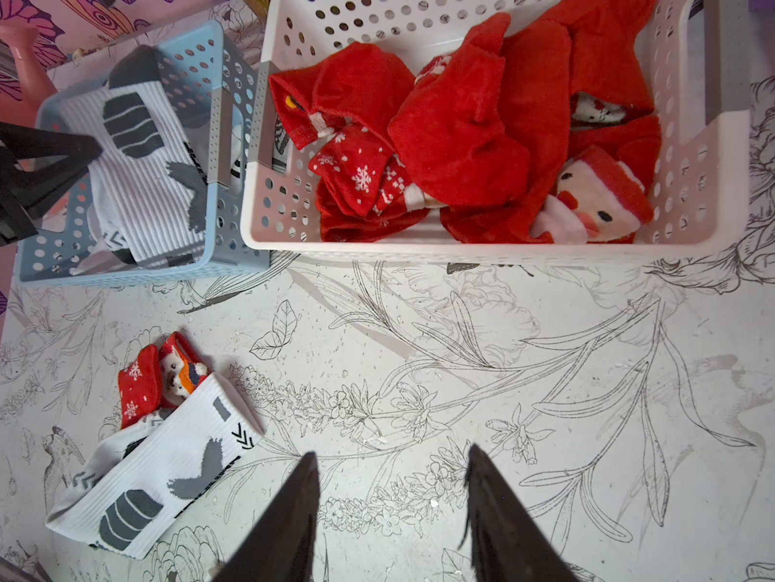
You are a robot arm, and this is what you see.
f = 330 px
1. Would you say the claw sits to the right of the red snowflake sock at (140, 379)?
yes
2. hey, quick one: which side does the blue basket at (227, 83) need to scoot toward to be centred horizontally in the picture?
right
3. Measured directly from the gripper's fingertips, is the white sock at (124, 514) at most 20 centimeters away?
no
